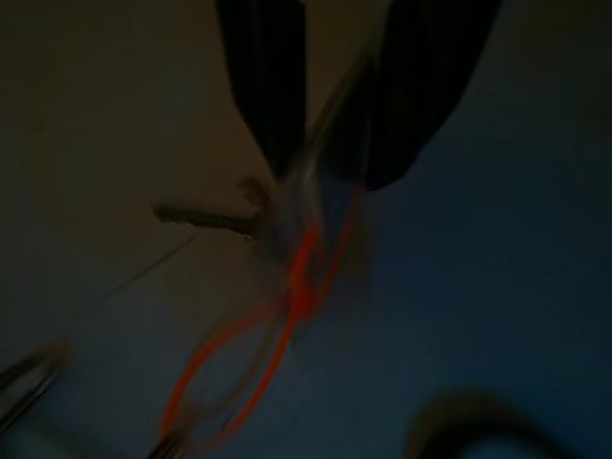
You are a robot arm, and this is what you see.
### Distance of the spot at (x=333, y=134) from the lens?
8.8 cm

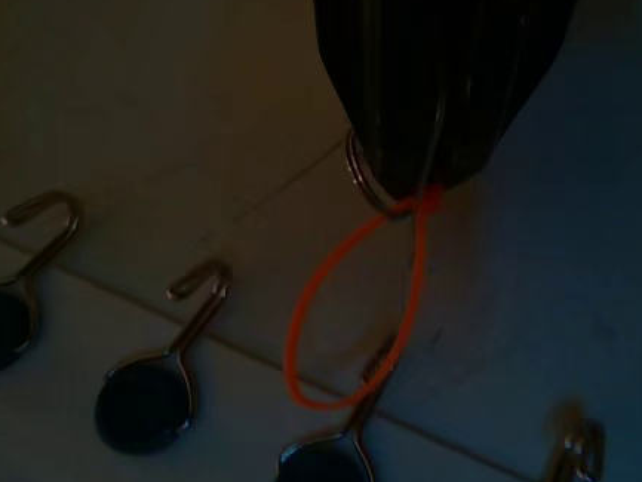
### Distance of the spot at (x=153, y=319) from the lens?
14.0 cm

